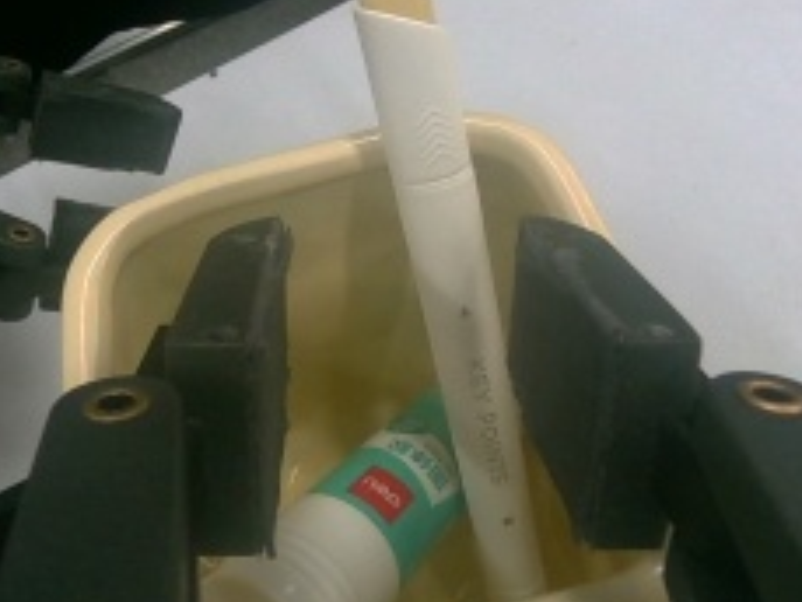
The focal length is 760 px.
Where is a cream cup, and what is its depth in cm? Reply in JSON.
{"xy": [131, 243], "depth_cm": 12.5}
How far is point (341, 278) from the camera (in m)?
0.15
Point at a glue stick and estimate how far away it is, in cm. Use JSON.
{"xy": [386, 498], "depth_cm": 14.0}
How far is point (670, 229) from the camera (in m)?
0.23
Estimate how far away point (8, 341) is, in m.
0.25
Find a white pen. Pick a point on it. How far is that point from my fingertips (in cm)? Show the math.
Where the fingertips would meet: at (406, 331), depth: about 11.2 cm
White pen: at (446, 218), depth: about 11.8 cm
Ahead = object depth - fingertip depth = 11.8 - 11.2 = 0.6 cm
Right of the fingertips: about 0.7 cm
Down from the fingertips: about -1.7 cm
Distance = sqrt(ahead^2 + right^2 + down^2) = sqrt(0.6^2 + 0.7^2 + (-1.7)^2) = 1.9 cm
